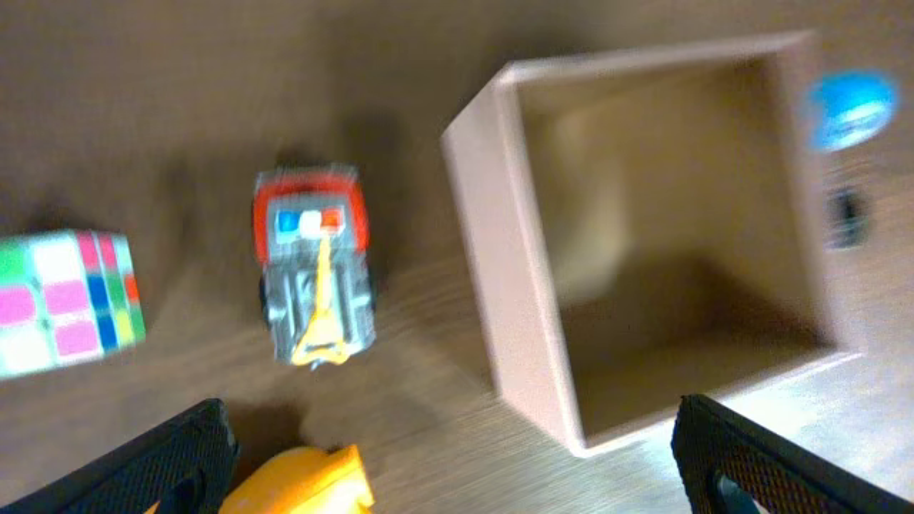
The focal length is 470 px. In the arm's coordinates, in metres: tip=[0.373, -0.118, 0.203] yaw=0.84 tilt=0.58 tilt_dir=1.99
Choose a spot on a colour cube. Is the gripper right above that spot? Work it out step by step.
Colour cube: at (72, 314)
Spot straight below the gripper: (371, 331)
Error right in the image ≈ -0.141 m
Error up in the image ≈ 0.015 m
Image right, in the arm's axes = (cos(yaw), sin(yaw)) = (cos(0.84), sin(0.84)) = (0.667, 0.745)
Image up, in the arm's axes = (-sin(yaw), cos(yaw)) = (-0.745, 0.667)
Move = error right × image right + error up × image up = -0.141 × (0.667, 0.745) + 0.015 × (-0.745, 0.667) = (-0.105, -0.095) m
New position = tip + move = (0.373, -0.118) + (-0.105, -0.095) = (0.268, -0.213) m
Length of the move = √((-0.105)² + (-0.095)²) = 0.142 m
Lined up (within 0.02 m)? 0.142 ≥ 0.02, so no
